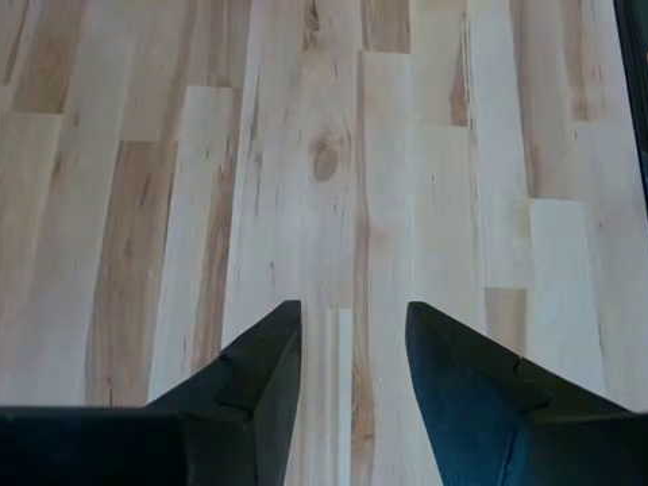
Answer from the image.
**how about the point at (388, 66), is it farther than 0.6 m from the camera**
no

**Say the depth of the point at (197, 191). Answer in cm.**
approx. 31.6 cm

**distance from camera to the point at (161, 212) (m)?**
approx. 0.310 m

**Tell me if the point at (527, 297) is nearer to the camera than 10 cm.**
no

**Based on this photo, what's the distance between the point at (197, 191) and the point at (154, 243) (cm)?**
approx. 4.8 cm

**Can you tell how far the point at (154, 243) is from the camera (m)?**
approx. 0.304 m

